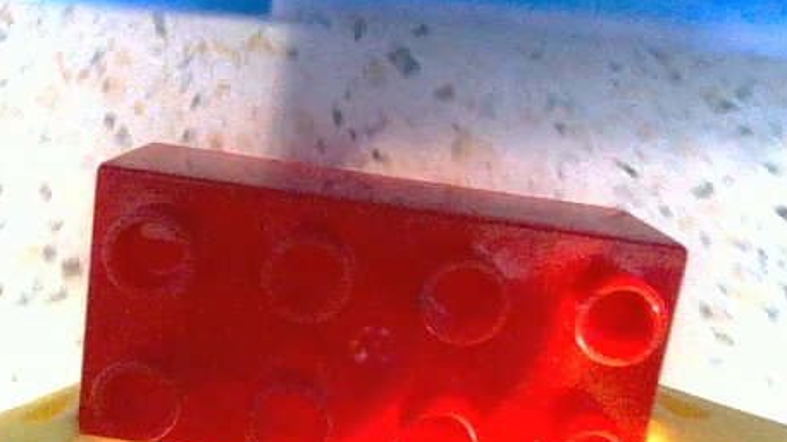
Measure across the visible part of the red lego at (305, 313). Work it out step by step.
True size: about 6.1 cm
Opposite edges: (90, 284), (660, 363)
Size in the image = sqrt((660 - 90)^2 + (363 - 284)^2) = 575 px
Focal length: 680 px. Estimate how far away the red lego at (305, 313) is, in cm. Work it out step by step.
Distance = focal length * true size / size in the image = 680 * 6.1 / 575 = 7.2 cm
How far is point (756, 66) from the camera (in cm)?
10.2
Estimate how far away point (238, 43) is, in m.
0.10
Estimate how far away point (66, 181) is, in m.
0.10
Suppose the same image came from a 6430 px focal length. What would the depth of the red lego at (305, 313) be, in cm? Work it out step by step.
Distance = focal length * true size / size in the image = 6430 * 6.1 / 575 = 68.2 cm
